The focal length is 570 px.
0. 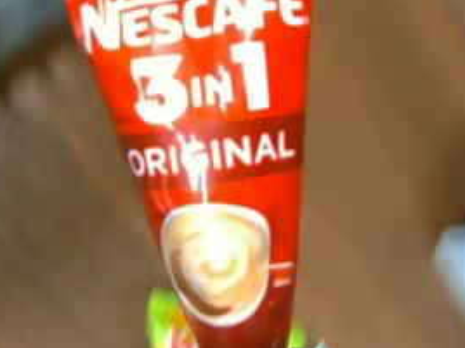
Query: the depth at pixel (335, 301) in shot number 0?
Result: ~52 cm.
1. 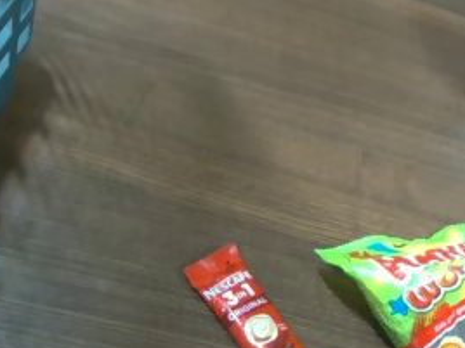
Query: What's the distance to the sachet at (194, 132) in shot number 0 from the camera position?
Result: ~7 cm.
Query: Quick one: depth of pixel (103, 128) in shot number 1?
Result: ~38 cm.
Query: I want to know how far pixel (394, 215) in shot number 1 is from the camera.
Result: ~39 cm.
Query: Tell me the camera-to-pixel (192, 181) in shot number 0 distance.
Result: ~7 cm.
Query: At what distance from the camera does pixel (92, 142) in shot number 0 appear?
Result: ~45 cm.
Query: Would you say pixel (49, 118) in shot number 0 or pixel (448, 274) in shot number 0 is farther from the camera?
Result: Pixel (448, 274) in shot number 0.
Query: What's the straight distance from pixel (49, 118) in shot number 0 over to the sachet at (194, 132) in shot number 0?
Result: ~40 cm.
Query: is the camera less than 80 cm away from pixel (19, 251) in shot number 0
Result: Yes.
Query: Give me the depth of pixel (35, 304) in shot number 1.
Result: ~29 cm.
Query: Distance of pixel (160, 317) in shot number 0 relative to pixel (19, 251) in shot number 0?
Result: ~12 cm.
